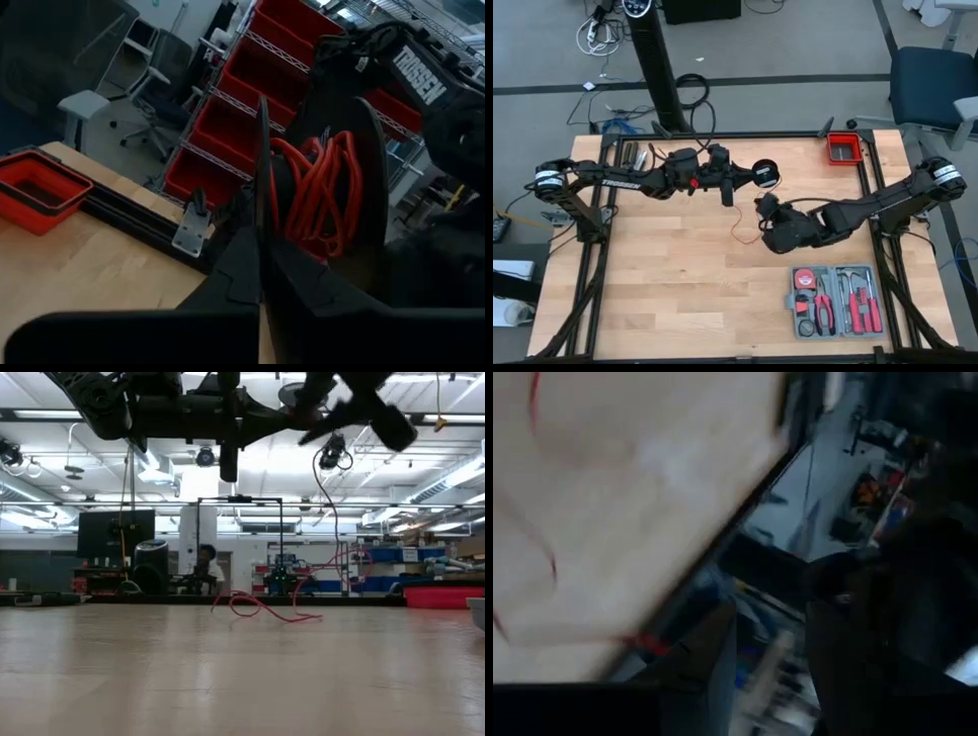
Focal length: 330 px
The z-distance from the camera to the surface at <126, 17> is 1.22 meters.
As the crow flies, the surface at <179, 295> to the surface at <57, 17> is 1.26 meters.
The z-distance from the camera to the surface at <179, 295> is 0.47 meters.
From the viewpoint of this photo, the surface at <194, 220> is 0.63 meters away.
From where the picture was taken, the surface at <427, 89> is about 0.29 meters away.
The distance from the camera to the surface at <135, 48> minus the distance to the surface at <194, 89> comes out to 0.98 meters.
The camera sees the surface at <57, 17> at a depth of 1.22 meters.
